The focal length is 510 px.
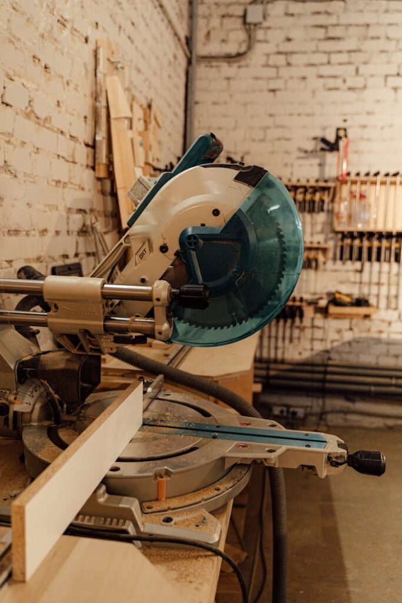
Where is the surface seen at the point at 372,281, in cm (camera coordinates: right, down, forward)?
(140, -17, 419)

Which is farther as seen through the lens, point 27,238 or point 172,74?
point 172,74

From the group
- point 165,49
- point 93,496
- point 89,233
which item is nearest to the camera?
point 93,496

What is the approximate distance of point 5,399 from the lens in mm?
1156

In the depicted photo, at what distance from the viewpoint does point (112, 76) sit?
231 cm

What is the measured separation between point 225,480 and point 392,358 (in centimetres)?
352

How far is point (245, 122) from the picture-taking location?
4.20m

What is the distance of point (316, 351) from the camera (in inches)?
170

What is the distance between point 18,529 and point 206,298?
54 centimetres

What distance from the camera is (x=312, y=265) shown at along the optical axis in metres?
4.18

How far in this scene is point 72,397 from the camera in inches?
46.8

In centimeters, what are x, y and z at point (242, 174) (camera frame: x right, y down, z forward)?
(9, -29, 118)

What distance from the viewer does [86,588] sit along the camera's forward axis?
75cm

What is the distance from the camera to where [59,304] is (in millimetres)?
1065

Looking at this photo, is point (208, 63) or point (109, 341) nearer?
point (109, 341)

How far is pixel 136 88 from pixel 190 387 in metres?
1.94

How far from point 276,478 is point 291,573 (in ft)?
3.99

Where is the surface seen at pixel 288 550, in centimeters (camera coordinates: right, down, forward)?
(43, 122, 251)

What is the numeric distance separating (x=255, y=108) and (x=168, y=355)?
9.14ft

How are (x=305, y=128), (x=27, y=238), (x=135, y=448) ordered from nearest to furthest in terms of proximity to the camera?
(x=135, y=448), (x=27, y=238), (x=305, y=128)

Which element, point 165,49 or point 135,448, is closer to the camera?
point 135,448

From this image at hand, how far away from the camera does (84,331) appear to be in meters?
1.09

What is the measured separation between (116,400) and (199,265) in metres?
0.35
